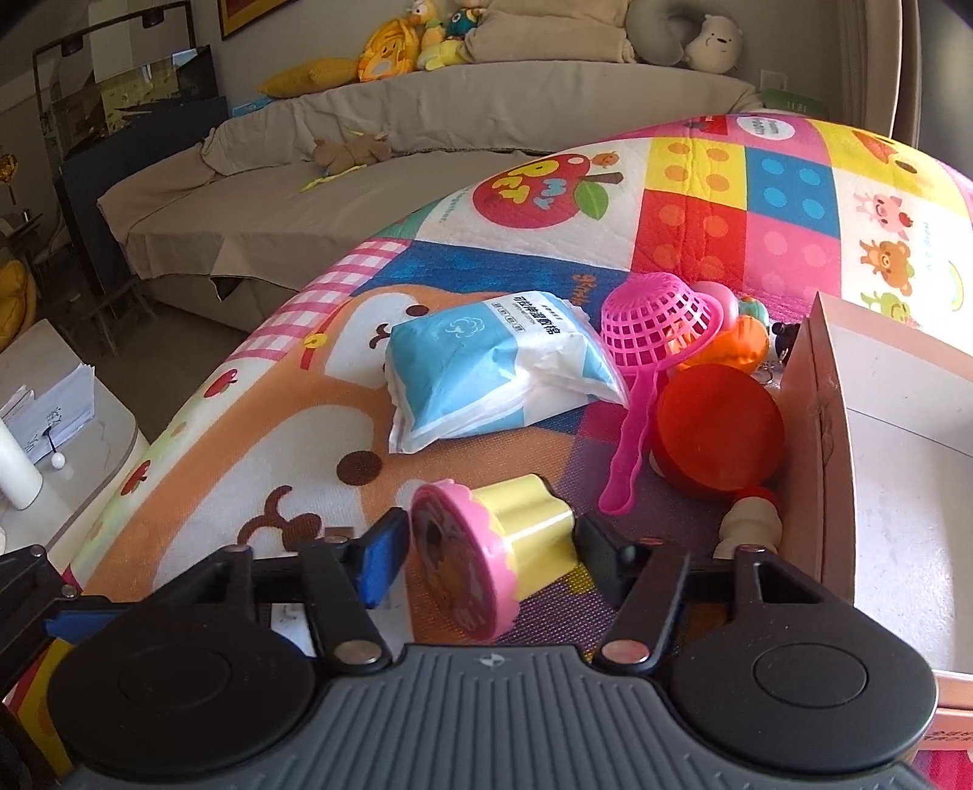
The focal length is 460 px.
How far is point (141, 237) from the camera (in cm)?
126.0
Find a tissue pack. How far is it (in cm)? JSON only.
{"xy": [487, 371], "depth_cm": 19.7}
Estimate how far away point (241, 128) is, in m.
1.483
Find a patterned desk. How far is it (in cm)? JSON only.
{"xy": [548, 256], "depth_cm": 36.8}
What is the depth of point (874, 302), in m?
0.291
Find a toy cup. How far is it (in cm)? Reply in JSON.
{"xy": [493, 547], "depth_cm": 10.5}
